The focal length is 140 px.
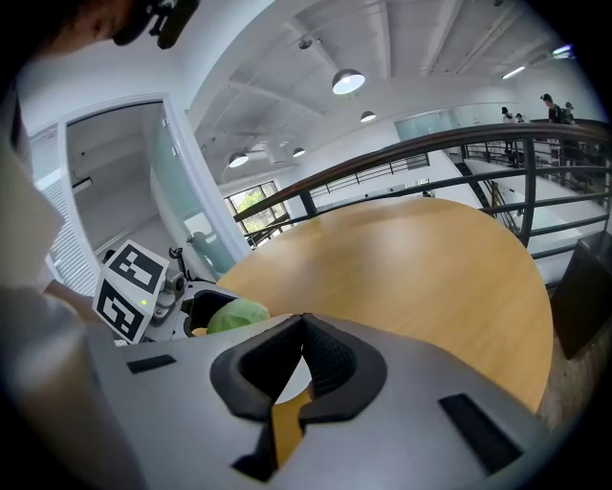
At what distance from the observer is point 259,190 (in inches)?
214.85

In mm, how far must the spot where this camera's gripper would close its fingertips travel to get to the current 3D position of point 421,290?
212

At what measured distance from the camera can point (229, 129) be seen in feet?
9.76

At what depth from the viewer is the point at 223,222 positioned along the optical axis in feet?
3.72

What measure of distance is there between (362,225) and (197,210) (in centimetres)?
135.4

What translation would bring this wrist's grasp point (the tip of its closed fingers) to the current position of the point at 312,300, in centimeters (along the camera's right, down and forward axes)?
(2.0, 6.8, 17.8)

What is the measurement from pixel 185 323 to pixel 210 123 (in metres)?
4.12

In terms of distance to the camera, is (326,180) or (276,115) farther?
(276,115)

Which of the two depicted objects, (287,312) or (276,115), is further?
(276,115)

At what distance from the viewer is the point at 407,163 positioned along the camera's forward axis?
13.651 ft

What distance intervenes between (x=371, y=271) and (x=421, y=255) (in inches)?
4.37

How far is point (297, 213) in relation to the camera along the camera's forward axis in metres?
5.82

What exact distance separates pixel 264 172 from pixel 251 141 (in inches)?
48.91

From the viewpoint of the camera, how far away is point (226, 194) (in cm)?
407.0

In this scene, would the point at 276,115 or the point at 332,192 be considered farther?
the point at 332,192

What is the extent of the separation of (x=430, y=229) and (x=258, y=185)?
582.8 cm

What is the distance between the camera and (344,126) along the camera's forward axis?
174.45 inches

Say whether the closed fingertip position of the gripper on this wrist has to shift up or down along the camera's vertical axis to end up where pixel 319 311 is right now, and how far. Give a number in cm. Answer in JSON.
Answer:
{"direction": "down", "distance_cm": 7.6}

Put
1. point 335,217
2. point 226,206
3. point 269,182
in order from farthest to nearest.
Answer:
point 269,182 > point 226,206 > point 335,217

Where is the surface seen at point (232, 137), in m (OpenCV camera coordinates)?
(-2.056, -2.924, 3.284)

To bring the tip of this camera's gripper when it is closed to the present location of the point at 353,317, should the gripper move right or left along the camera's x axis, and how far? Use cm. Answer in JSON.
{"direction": "right", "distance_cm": 8.3}

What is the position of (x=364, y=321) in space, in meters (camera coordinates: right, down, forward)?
(0.090, 0.122, 0.196)

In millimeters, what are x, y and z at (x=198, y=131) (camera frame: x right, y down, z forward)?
(-2418, -2469, 2315)

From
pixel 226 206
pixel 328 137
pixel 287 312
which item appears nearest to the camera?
pixel 287 312

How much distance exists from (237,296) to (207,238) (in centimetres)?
139.1

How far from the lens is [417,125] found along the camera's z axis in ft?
11.14

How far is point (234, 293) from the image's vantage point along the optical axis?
0.727ft
